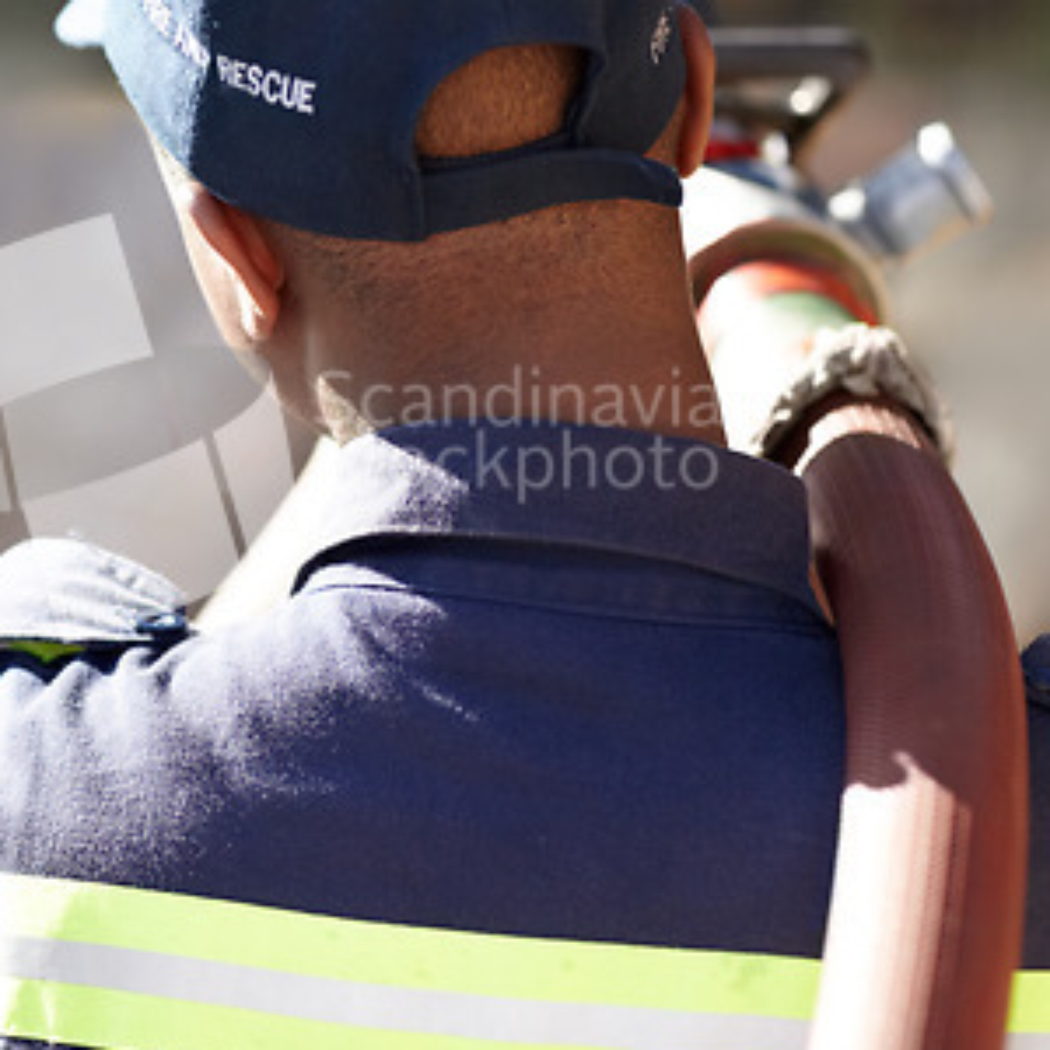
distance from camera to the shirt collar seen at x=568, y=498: 1156 millimetres
